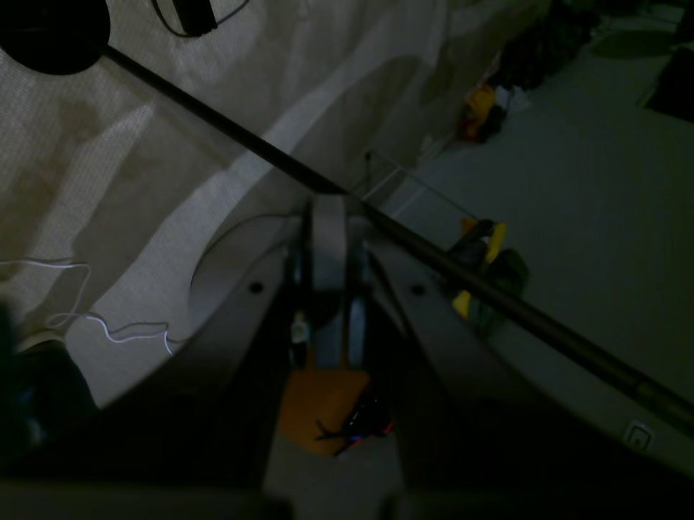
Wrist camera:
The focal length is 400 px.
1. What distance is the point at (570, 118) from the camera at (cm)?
233.6 cm
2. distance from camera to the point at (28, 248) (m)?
0.904 m
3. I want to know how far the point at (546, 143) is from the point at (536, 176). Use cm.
24.5 cm
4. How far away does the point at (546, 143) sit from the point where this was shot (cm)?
228.5 cm
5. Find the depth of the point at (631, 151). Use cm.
217.7 cm
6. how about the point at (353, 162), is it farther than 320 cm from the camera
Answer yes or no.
no
